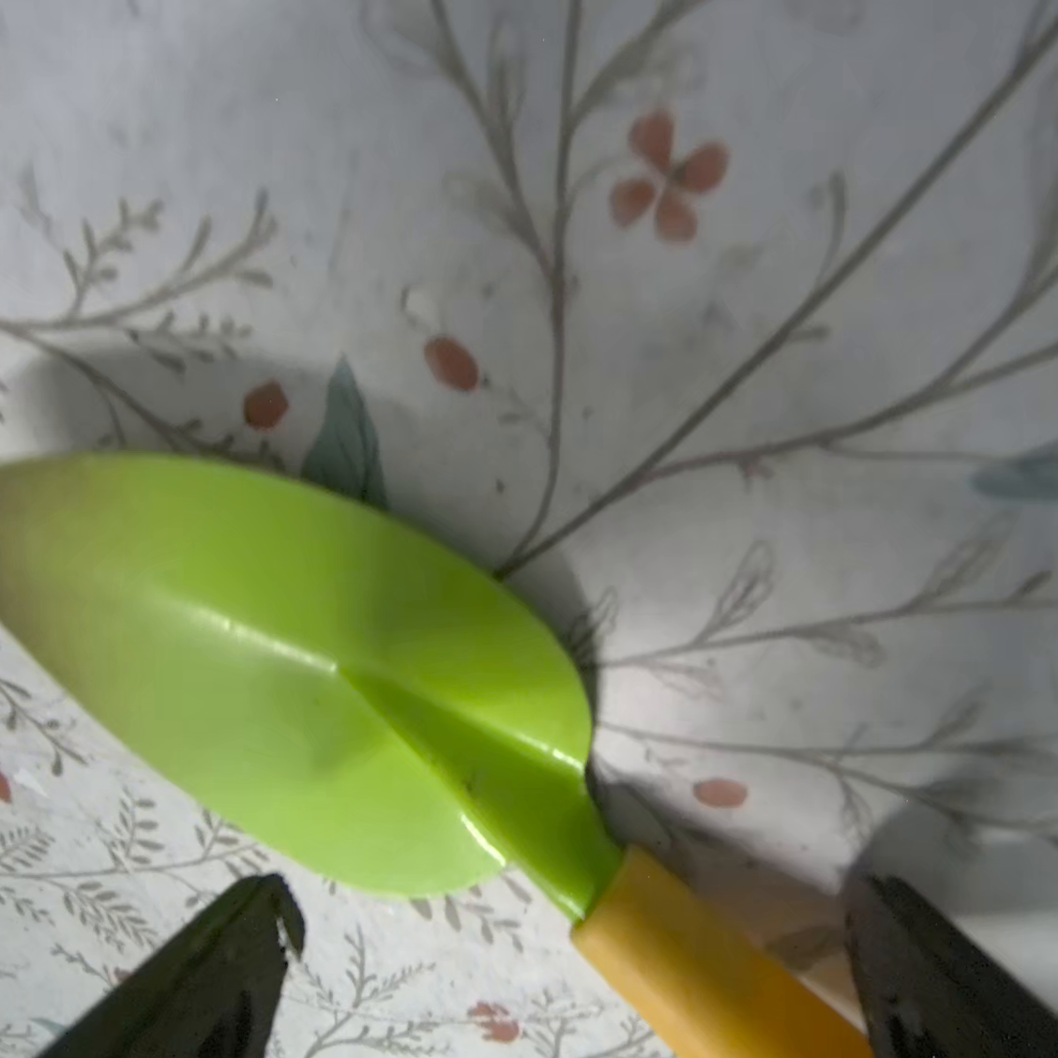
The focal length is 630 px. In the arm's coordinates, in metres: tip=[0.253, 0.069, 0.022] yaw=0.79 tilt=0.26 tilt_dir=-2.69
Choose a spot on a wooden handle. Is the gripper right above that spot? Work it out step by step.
Wooden handle: pixel (775, 1052)
Where the gripper would land: (585, 887)
Gap right in the image ≈ 0.030 m
Gap up in the image ≈ -0.014 m
Image right, in the arm's axes = (cos(yaw), sin(yaw)) = (cos(0.79), sin(0.79)) = (0.704, 0.710)
Image up, in the arm's axes = (-sin(yaw), cos(yaw)) = (-0.710, 0.704)
Move = gap right * image right + gap up * image up = 0.030 * (0.704, 0.710) + (-0.014) * (-0.710, 0.704) = (0.031, 0.011) m
New position = tip + move = (0.253, 0.069) + (0.031, 0.011) = (0.284, 0.080) m
Length of the move = sqrt(0.031^2 + 0.011^2) = 0.033 m
Lined up (within 0.02 m)? 0.033 >= 0.02, so no
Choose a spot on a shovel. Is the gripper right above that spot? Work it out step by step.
Shovel: pixel (312, 666)
Where the gripper would land: (585, 887)
Gap right in the image ≈ -0.042 m
Gap up in the image ≈ 0.033 m
Image right, in the arm's axes = (cos(yaw), sin(yaw)) = (cos(0.79), sin(0.79)) = (0.704, 0.710)
Image up, in the arm's axes = (-sin(yaw), cos(yaw)) = (-0.710, 0.704)
Move = gap right * image right + gap up * image up = -0.042 * (0.704, 0.710) + 0.033 * (-0.710, 0.704) = (-0.053, -0.007) m
New position = tip + move = (0.253, 0.069) + (-0.053, -0.007) = (0.200, 0.062) m
Length of the move = sqrt((-0.053)^2 + (-0.007)^2) = 0.053 m
Lined up (within 0.02 m)? 0.053 >= 0.02, so no
